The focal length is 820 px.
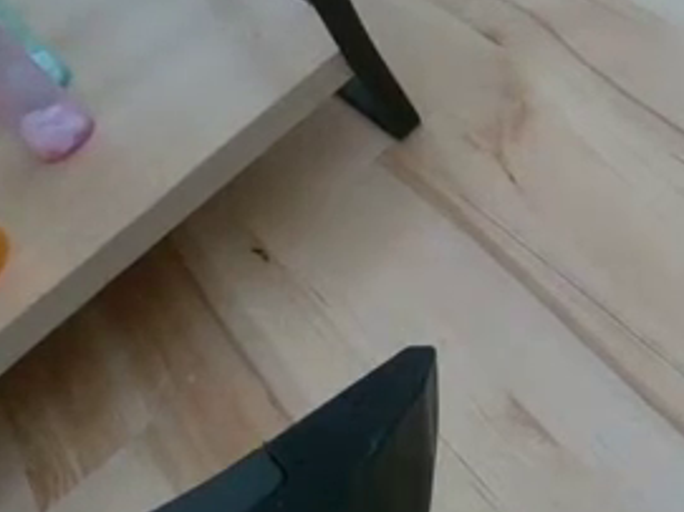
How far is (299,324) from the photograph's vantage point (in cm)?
27.2

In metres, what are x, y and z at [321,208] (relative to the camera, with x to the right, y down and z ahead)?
(-0.006, -0.017, 0.296)

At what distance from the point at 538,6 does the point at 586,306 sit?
0.444 ft

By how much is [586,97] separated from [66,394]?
0.664ft

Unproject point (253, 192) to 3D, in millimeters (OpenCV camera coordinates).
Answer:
(-31, -23, 318)

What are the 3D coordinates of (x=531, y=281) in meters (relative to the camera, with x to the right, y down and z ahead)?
(0.056, 0.008, 0.239)

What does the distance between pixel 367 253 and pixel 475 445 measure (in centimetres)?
8.1

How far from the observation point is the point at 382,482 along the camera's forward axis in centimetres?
8.1

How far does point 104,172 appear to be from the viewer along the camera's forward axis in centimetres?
29.2

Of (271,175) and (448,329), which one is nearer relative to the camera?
(448,329)

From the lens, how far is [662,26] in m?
0.270

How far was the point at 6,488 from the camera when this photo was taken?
29.1 cm

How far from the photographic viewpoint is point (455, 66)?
0.307 m

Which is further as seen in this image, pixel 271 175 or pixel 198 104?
pixel 271 175

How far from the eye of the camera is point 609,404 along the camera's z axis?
0.678 feet

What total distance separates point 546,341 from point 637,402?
3.2 centimetres

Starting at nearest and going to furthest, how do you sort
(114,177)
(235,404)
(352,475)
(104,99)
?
(352,475) → (235,404) → (114,177) → (104,99)

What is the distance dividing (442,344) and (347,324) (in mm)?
35

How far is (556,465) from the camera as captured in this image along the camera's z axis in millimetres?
205

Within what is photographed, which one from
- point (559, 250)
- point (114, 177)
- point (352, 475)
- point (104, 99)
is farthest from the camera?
point (104, 99)

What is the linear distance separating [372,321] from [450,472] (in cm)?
5.8

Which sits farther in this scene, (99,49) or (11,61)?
(99,49)

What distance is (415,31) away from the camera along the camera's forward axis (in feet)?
1.082
